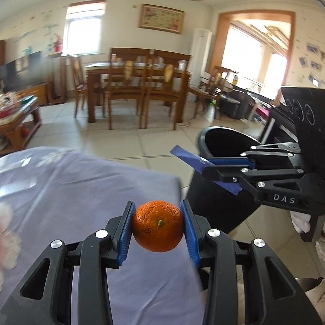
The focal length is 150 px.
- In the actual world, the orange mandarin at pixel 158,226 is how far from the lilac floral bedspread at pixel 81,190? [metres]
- ~0.157 meters
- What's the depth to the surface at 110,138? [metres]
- ~1.597 meters
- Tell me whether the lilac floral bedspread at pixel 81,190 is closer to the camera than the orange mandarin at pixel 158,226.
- no
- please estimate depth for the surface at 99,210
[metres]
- ~0.184 meters
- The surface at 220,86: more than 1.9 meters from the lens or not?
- yes
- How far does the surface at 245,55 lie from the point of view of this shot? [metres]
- ~2.941 meters
